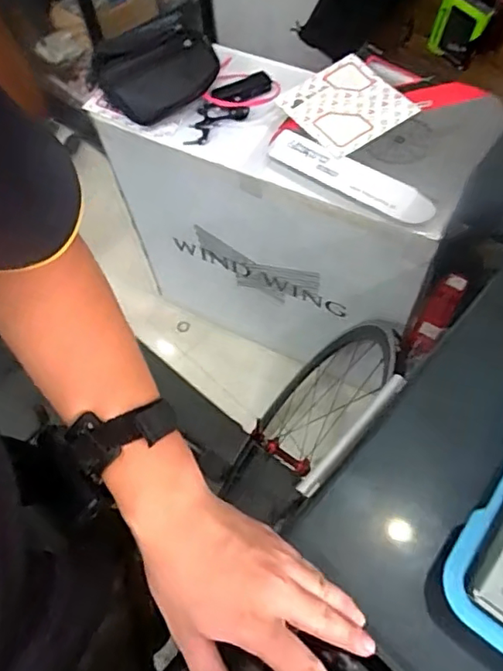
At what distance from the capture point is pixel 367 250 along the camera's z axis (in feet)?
3.047

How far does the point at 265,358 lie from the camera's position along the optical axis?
148.2 cm

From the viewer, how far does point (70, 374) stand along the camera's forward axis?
36.6cm

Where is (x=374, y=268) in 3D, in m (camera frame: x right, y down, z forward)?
(0.217, -0.121, 0.969)

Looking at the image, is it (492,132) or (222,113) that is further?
(222,113)

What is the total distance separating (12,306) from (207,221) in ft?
2.648

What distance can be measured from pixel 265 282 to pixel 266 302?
8.3cm

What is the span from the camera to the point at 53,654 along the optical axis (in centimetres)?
41.7

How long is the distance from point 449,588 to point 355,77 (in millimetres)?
802

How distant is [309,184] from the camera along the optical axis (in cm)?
87.5

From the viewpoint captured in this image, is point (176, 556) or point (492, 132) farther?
point (492, 132)

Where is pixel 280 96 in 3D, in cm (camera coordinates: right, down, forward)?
(4.9, -40.6, 89.8)

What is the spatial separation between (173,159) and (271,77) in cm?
24.1

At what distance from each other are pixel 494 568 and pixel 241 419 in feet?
3.438

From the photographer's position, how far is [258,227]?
1.052 m

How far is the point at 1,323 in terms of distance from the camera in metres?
0.375

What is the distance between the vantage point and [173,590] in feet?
1.182

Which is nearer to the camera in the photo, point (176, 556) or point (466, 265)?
point (176, 556)

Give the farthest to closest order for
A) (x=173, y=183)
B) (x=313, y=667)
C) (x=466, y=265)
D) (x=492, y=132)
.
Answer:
(x=466, y=265) > (x=173, y=183) > (x=492, y=132) > (x=313, y=667)

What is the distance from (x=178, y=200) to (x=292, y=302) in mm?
349

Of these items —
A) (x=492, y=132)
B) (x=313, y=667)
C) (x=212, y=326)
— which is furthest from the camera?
(x=212, y=326)

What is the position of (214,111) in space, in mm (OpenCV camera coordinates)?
(-66, -405, 955)

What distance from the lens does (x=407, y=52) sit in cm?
129.8
